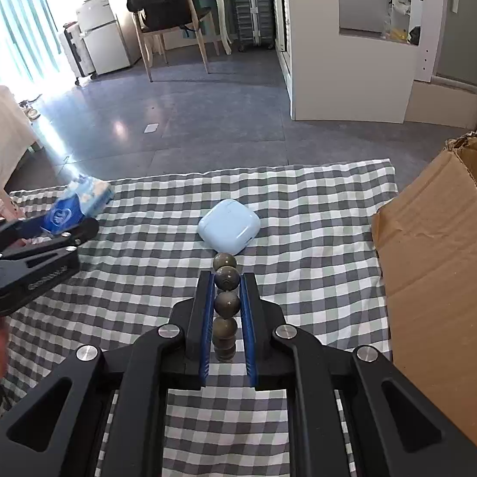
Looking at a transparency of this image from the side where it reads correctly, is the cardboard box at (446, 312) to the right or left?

right

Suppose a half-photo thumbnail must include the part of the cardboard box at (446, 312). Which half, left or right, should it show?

right

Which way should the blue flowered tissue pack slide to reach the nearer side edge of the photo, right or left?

left

